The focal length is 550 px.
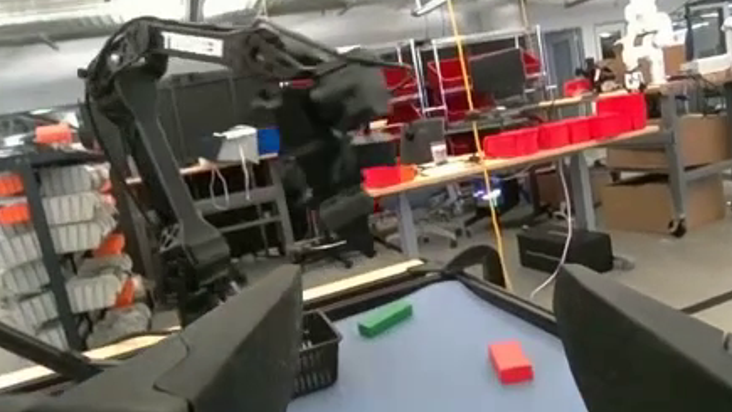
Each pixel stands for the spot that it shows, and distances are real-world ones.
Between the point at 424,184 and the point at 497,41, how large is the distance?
266.0 centimetres

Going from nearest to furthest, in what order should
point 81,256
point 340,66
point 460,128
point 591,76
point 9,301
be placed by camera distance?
point 340,66 → point 9,301 → point 81,256 → point 591,76 → point 460,128

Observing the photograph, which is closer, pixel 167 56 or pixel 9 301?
pixel 167 56

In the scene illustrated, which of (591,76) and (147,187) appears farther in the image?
(591,76)

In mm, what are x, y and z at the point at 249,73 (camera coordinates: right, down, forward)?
(-125, -144, 586)

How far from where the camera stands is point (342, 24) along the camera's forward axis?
15.600 feet

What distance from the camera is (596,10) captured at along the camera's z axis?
484.9 centimetres

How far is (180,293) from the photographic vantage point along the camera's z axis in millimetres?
703

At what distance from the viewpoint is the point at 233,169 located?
3.76 m

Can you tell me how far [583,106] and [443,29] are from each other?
1.95 m

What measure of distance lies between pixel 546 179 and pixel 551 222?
22.88 inches

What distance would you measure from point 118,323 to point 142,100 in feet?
8.05

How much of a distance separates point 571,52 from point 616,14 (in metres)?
0.58

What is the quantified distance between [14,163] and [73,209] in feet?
0.98

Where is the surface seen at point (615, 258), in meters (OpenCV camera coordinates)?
(1.432, 0.299, 3.104)

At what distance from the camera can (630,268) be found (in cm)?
293.6

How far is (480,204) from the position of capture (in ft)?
14.27

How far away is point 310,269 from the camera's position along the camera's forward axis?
12.665ft

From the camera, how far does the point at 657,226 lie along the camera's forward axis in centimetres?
341.6

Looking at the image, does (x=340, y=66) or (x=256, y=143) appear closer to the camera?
(x=340, y=66)

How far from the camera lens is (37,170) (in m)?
2.40

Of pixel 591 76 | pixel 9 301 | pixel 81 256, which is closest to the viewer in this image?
pixel 9 301

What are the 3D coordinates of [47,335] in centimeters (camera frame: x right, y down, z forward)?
(-143.1, 58.2, 247.2)
